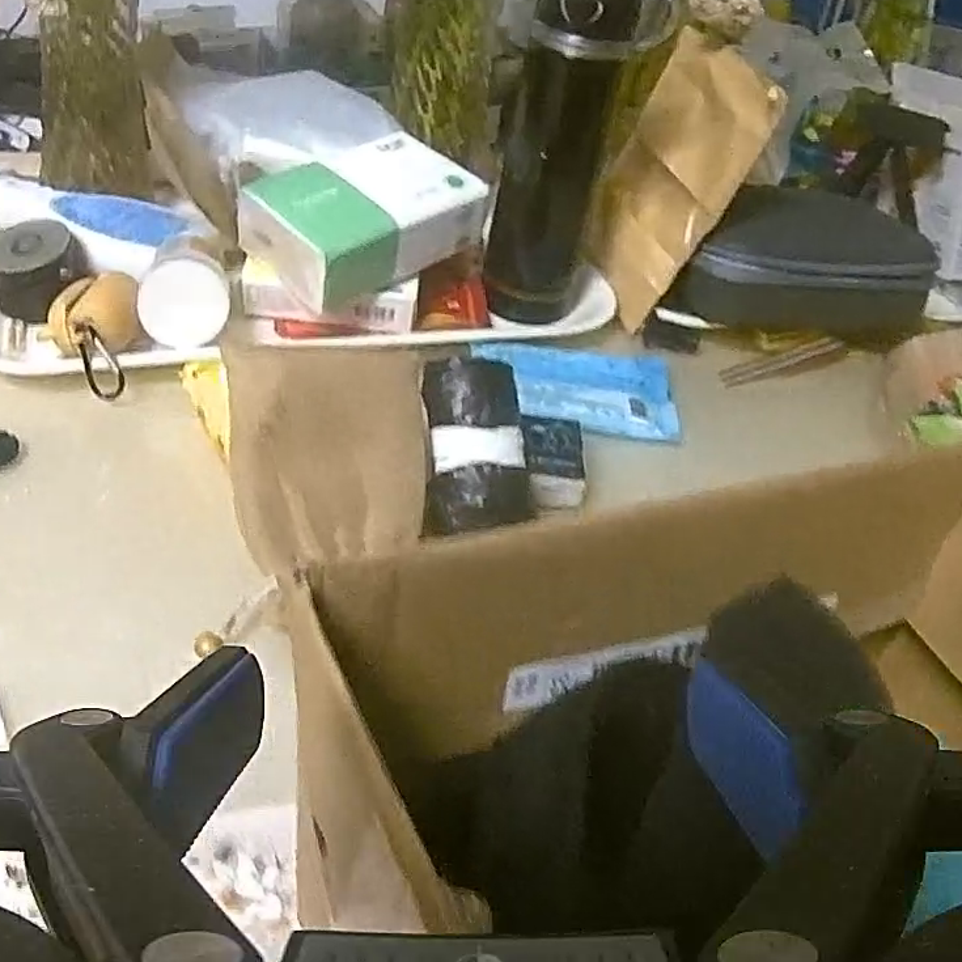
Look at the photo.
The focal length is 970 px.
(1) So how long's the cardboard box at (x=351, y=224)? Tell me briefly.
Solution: Around 14.0 cm, longest side.
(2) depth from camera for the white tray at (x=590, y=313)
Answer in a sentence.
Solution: The depth is 65.2 cm.
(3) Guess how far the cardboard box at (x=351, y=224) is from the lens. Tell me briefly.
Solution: Estimated at 54.7 cm.
